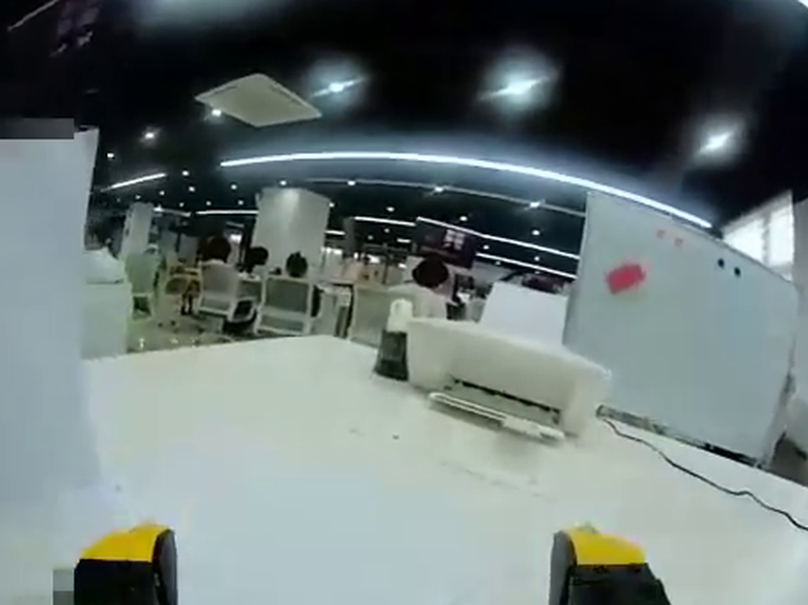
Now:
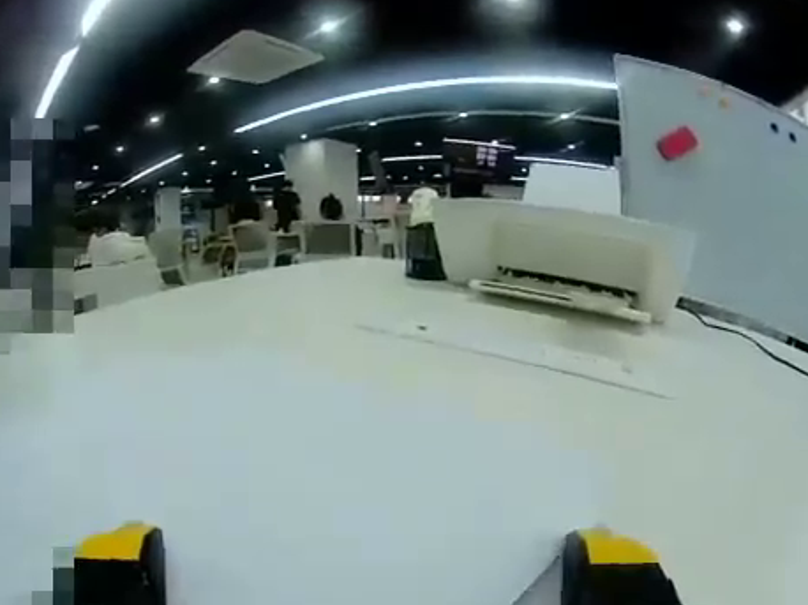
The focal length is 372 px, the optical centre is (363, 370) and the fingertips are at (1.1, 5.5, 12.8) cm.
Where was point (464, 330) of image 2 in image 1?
[419, 438]
